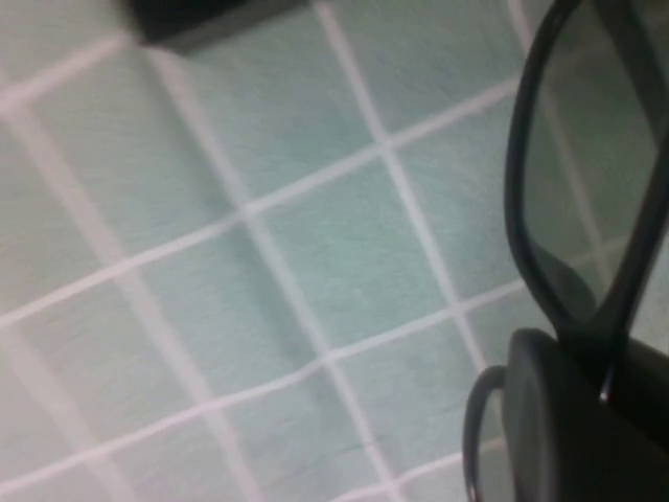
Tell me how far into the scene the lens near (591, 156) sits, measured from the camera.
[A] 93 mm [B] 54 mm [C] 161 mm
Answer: [C]
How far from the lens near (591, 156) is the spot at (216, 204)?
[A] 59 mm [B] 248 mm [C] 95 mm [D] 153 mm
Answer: [C]
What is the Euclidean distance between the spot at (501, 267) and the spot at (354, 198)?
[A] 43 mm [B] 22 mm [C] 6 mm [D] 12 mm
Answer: [A]
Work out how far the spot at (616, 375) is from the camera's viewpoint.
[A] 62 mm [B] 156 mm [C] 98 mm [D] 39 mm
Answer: [C]
